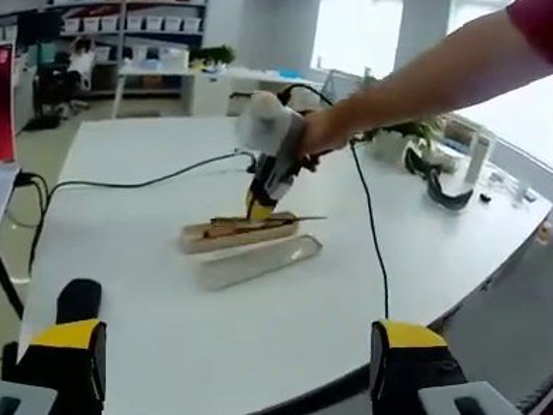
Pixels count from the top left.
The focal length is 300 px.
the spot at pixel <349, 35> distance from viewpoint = 3.72 m
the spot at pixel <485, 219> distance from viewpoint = 0.86 m
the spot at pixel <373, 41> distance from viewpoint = 3.36 m
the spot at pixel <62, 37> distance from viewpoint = 3.84 m
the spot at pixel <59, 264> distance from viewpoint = 0.39 m
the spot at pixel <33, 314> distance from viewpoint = 0.30 m
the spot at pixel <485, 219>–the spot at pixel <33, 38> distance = 4.75 m
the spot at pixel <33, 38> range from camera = 2.44 m
